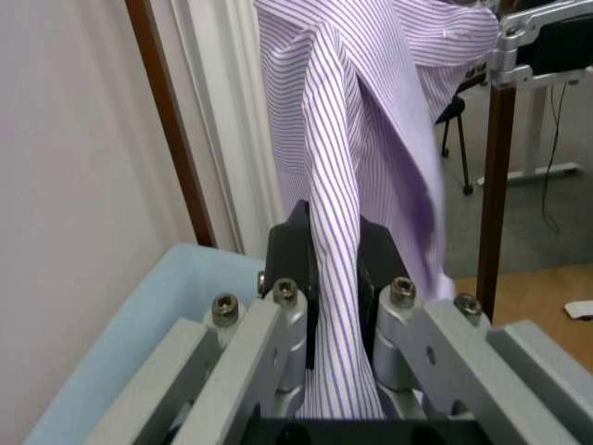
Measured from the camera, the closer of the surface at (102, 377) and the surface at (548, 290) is the surface at (102, 377).
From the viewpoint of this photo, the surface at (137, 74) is 735 mm away.
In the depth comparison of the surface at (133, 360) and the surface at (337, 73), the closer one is the surface at (337, 73).
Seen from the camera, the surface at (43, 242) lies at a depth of 486 mm.
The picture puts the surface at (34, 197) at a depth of 479 mm.
